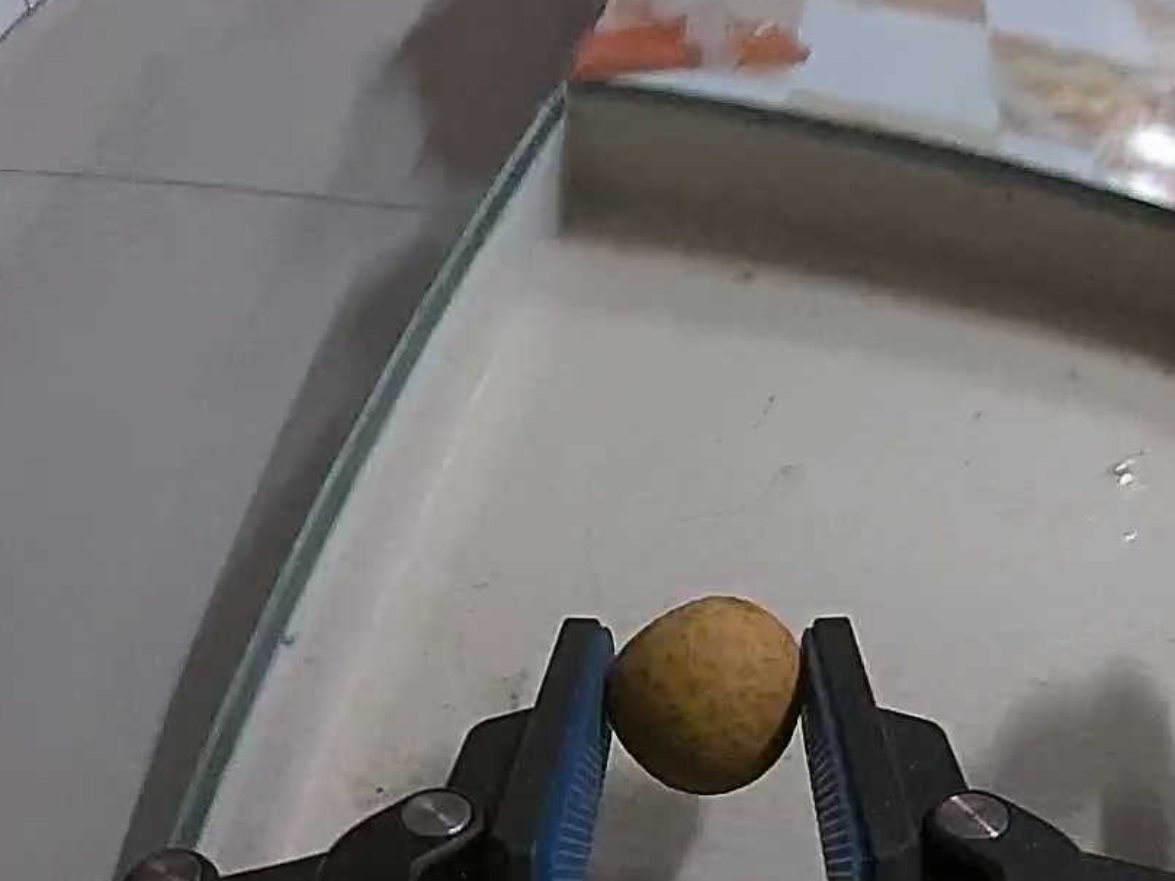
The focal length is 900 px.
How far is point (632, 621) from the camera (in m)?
0.161
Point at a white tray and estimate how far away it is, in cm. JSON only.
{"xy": [992, 415], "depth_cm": 19.1}
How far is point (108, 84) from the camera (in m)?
1.139
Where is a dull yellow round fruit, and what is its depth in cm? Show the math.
Pixel: (702, 691)
Endpoints: (640, 764), (780, 623)
Apparent size = sqrt((780 - 640)^2 + (764 - 623)^2) = 199 px
Physical size ≈ 2.5 cm
Depth = focal length * physical size / apparent size = 900 * 2.5 / 199 = 11.3 cm
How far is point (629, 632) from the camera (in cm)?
16.0
